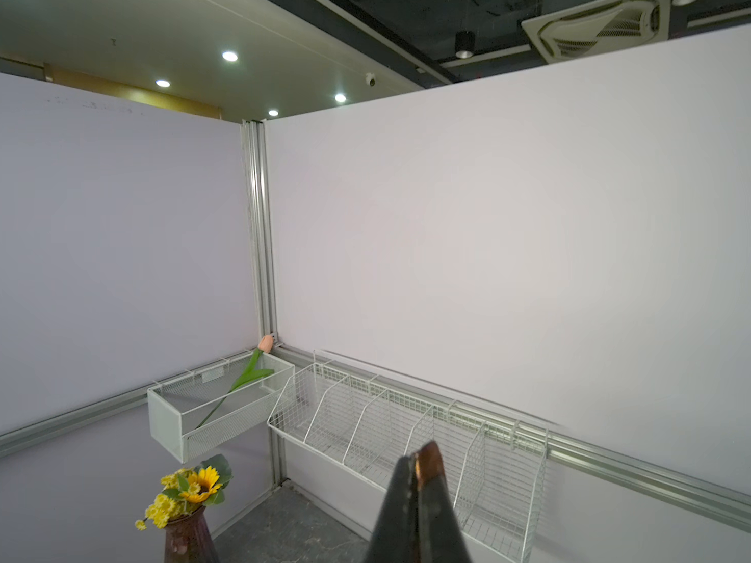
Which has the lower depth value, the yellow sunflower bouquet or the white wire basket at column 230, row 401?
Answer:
the yellow sunflower bouquet
